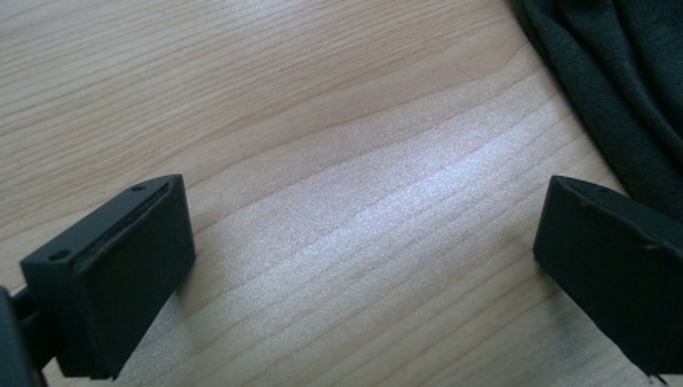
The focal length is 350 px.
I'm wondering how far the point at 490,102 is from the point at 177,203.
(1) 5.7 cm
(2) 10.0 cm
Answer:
2
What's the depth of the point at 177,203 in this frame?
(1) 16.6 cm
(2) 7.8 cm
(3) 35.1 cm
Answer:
2
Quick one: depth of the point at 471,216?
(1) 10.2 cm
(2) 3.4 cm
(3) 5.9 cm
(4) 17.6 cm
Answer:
1
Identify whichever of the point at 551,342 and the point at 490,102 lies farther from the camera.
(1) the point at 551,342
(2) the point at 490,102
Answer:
2
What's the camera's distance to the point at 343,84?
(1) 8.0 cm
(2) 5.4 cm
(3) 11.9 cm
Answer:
3
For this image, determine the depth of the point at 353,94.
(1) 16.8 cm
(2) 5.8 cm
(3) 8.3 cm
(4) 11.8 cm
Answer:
4
